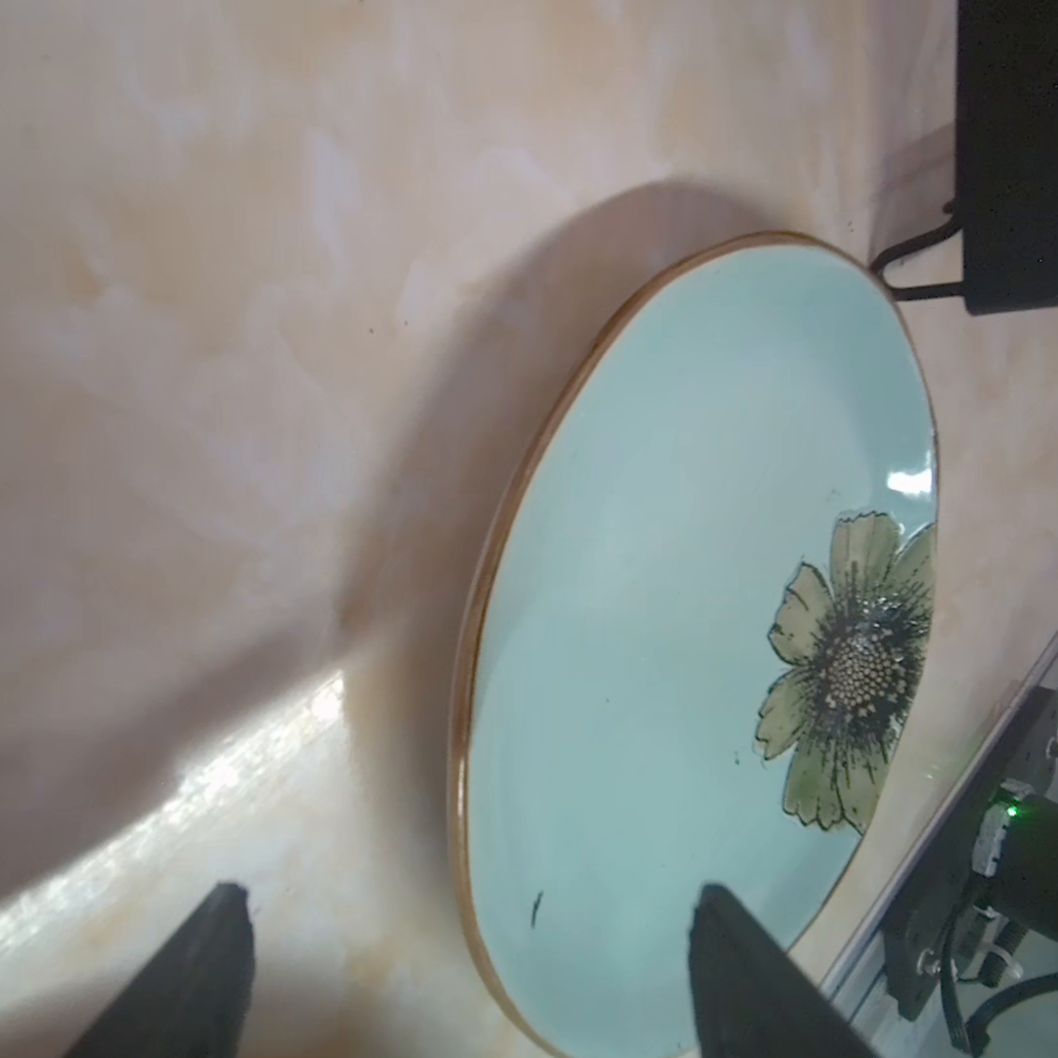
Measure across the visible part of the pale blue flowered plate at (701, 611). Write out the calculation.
Physical size ≈ 18.5 cm
Edges: (556, 1052), (825, 247)
Apparent size = √((825 - 556)² + (1052 - 247)²) = 849 px
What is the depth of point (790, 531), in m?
0.20
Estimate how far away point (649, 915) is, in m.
0.18
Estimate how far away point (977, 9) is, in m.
0.17
